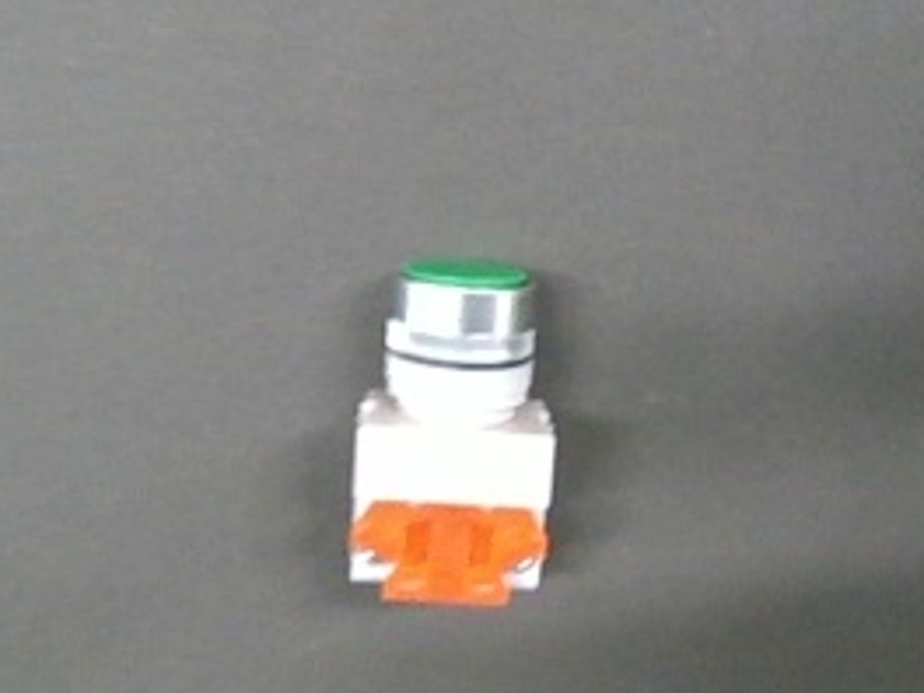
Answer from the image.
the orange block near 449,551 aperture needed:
19 mm.
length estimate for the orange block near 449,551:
32 mm.
